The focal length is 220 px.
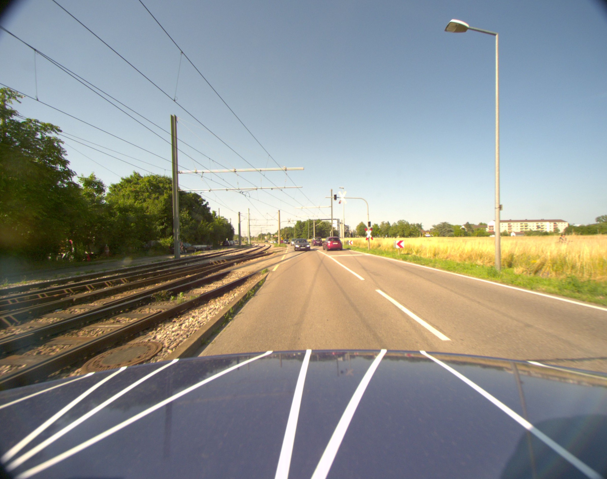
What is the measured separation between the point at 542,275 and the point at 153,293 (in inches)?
494

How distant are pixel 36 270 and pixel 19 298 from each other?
10.4 meters

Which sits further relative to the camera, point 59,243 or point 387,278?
point 59,243

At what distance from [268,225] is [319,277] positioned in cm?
6069

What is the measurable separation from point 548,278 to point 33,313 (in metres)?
13.2

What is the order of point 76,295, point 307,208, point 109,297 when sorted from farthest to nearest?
1. point 307,208
2. point 76,295
3. point 109,297

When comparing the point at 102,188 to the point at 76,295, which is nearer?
the point at 76,295

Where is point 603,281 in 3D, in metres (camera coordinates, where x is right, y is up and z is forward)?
(7.95, -1.12, 5.65)

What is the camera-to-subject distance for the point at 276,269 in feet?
38.0

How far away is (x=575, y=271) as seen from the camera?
6.24 m

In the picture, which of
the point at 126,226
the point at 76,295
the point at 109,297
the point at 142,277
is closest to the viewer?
the point at 109,297

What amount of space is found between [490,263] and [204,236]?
1617 inches

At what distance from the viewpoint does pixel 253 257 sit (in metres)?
21.0

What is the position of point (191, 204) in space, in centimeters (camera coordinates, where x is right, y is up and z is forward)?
(-1963, 616, 3948)

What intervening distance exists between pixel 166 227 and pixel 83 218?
23.6m

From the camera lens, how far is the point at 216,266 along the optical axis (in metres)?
14.8

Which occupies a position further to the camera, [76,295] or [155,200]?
[155,200]

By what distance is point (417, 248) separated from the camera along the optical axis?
14.9 m

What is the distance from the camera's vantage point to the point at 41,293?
27.1 ft

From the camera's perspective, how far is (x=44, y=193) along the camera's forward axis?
1318 cm

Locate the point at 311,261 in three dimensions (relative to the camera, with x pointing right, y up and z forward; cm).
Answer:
(51, -147, 1439)

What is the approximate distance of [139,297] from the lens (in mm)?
7396

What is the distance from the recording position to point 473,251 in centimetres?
1188
